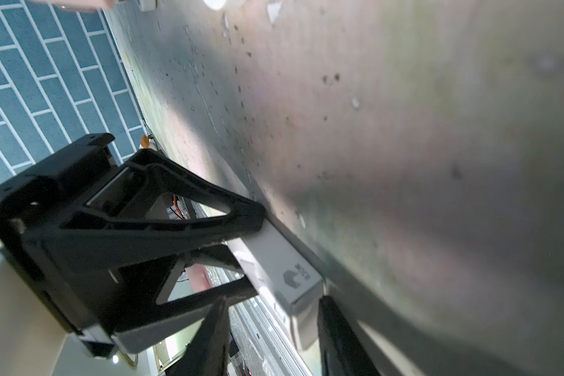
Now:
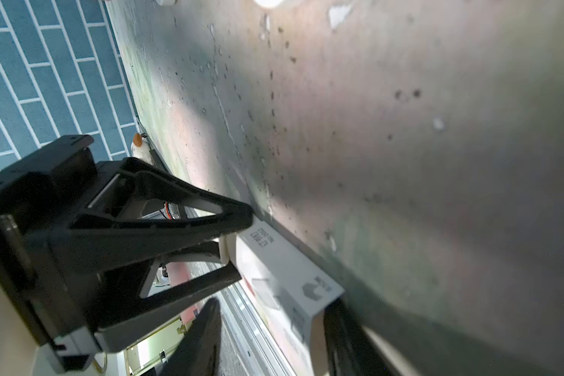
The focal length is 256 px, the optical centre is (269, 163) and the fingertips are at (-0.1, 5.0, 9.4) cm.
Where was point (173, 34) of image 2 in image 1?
[159, 37]
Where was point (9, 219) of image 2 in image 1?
[19, 223]
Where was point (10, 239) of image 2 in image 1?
[22, 240]
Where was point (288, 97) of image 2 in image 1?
[251, 89]
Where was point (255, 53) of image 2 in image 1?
[221, 50]
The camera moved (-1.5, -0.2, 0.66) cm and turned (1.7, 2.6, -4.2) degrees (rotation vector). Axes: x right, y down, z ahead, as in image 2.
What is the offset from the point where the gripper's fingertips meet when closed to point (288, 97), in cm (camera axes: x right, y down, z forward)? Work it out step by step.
Same point in image 1: (251, 89)
Lens distortion: small
Corrected for the turn = (251, 89) rotated by (-1.7, -2.6, 4.2) degrees = (245, 95)
Parallax in x = 245 − 288 = -43 px
Pixels from centre = 245 − 269 = -24 px
Depth = (focal length × move right − pixels from centre × move ahead) / parallax = (256 × (-1.5) − (-24) × 0.66) / (-43) = (-384 − (-15.84)) / (-43) = -368.16 / (-43) = 8.6 cm
Right of the camera = (x − centre x) × depth / focal length = (288 − 269) × 8.6 / 256 = 0.6 cm
Down from the camera = (y − centre y) × depth / focal length = (97 − 163) × 8.6 / 256 = -2.2 cm
From the fingertips = (right, down, depth) − fingertips = (0.6, -2.2, 8.6) − (-0.1, 5.0, 9.4) = (0.7, -7.2, -0.8) cm
Is that point where the fingertips would close? no
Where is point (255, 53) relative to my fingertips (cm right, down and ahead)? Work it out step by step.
Same point in image 1: (221, 50)
Lens distortion: small
Corrected for the turn = (221, 50) rotated by (-1.7, -2.6, 4.2) degrees = (218, 54)
Parallax in x = 218 − 255 = -37 px
Pixels from centre = 218 − 269 = -51 px
Depth = (focal length × move right − pixels from centre × move ahead) / parallax = (256 × (-1.5) − (-51) × 0.66) / (-37) = (-384 − (-33.66)) / (-37) = -350.34 / (-37) = 9.5 cm
Right of the camera ≈ -0.5 cm
Down from the camera ≈ -3.8 cm
From the fingertips = (right, down, depth) − fingertips = (-0.5, -3.8, 9.5) − (-0.1, 5.0, 9.4) = (-0.4, -8.8, 0.1) cm
Is that point where the fingertips would close? no
